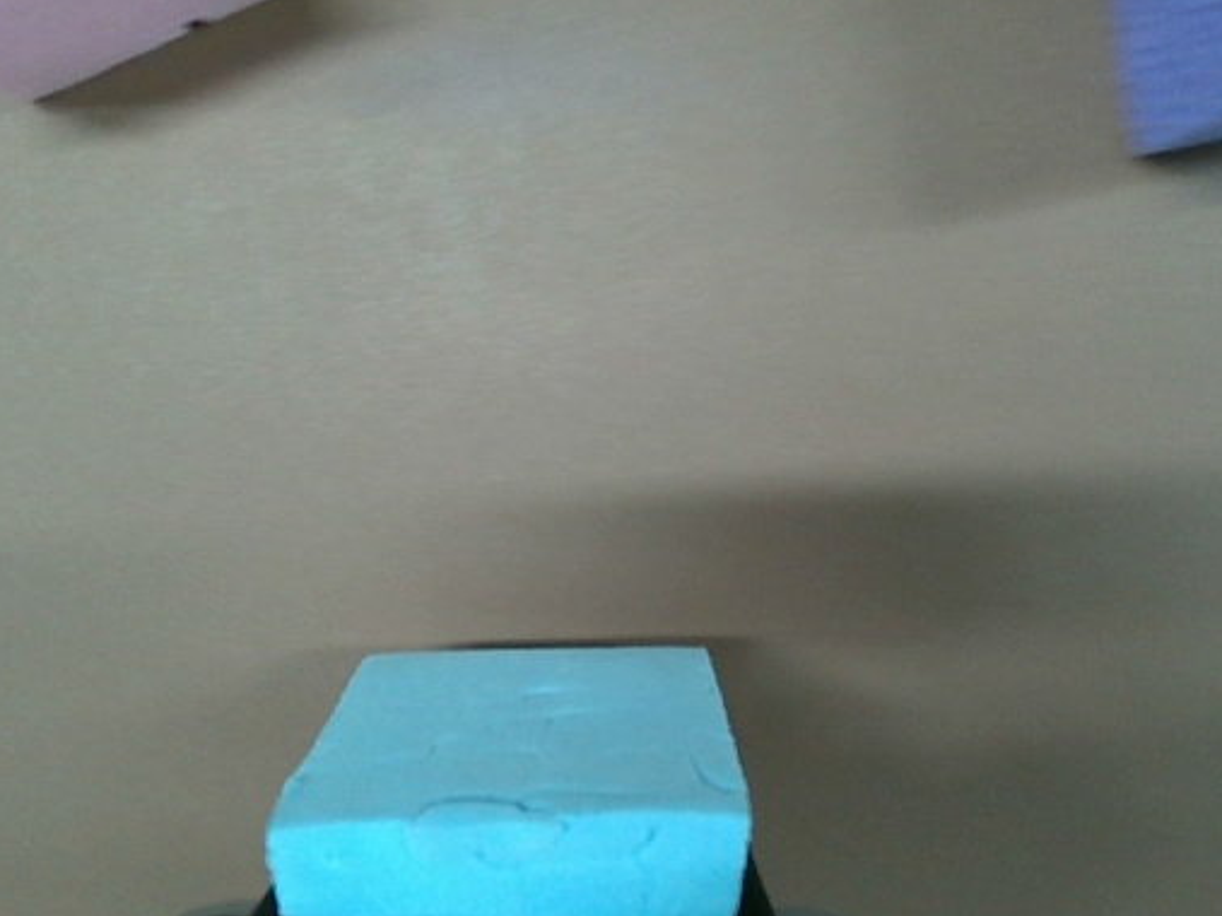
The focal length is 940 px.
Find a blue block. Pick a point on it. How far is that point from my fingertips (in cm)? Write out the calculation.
Where the fingertips would meet: pixel (537, 856), depth ≈ 16.4 cm
Blue block: pixel (509, 832), depth ≈ 11.7 cm
Ahead = object depth − fingertip depth = 11.7 − 16.4 = -4.7 cm
Right of the fingertips ≈ 0.0 cm
Down from the fingertips ≈ -2.0 cm
Distance = √(ahead² + right² + down²) = √((-4.7)² + 0.0² + (-2.0)²) = 5.1 cm
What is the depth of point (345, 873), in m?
0.118
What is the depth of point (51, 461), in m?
0.207
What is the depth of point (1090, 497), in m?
0.184
